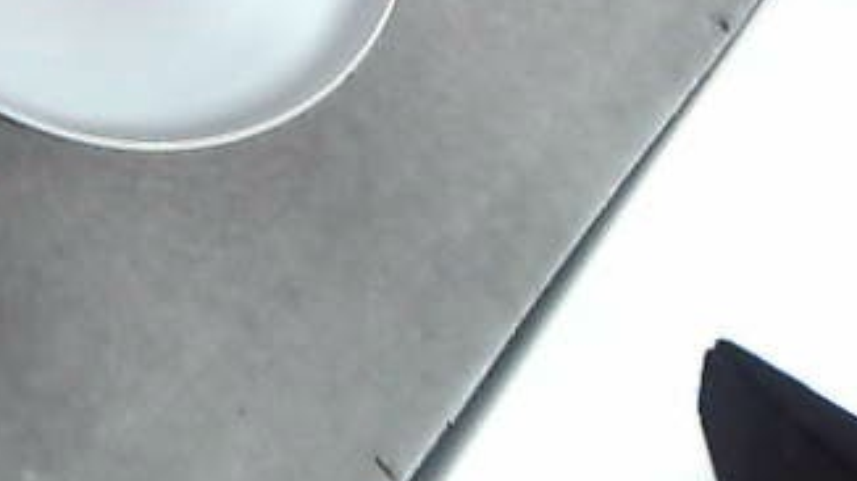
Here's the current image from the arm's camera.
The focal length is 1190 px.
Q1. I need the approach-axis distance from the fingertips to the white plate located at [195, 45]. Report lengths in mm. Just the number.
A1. 248

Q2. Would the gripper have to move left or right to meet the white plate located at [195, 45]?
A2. left

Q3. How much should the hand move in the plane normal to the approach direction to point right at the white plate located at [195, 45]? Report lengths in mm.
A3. left by 31, then down by 45

